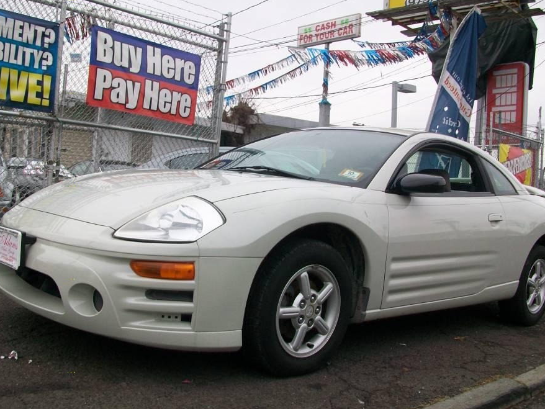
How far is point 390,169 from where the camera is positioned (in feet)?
11.1

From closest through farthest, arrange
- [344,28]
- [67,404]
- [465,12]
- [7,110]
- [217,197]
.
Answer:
[67,404], [217,197], [7,110], [465,12], [344,28]

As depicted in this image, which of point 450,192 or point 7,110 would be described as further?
point 7,110

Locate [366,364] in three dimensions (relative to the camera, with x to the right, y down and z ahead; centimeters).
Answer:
(54, 91, 318)

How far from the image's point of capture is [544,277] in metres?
4.59

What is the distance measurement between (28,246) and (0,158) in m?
2.71

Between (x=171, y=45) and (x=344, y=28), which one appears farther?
(x=344, y=28)

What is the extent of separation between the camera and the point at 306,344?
9.43 feet

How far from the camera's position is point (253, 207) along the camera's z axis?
2.65 meters

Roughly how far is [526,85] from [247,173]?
12.4 metres

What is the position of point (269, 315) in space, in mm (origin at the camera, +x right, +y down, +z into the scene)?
(-16, 524, 2608)

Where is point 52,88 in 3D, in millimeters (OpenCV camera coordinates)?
(-2056, -1084, 5135)

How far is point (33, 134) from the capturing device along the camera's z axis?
207 inches

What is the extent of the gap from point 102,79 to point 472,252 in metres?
3.87

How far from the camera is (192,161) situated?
7.13 metres

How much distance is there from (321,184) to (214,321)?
106cm

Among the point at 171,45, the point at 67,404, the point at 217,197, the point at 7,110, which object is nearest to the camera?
the point at 67,404

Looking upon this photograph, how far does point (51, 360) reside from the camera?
8.80 ft

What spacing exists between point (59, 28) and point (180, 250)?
3.64 m

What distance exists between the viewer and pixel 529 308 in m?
4.45

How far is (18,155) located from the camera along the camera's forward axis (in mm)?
5146

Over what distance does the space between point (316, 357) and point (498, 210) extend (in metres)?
1.94

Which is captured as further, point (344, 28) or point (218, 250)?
point (344, 28)
